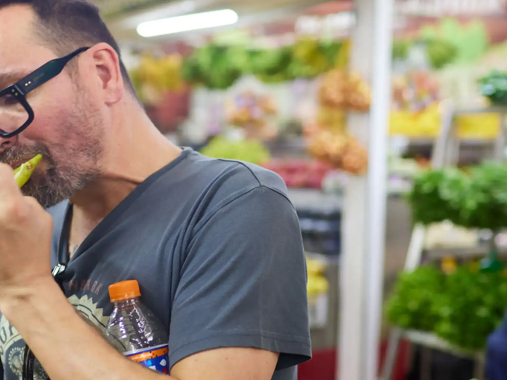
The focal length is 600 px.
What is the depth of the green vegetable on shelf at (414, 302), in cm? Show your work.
Endpoints: (426, 264), (426, 331)
Real size ≈ 30.6 cm
Size in pixels = 331 - 264 = 67 px
Depth = focal length · real size / size in pixels = 600 · 30.6 / 67 = 274.0 cm
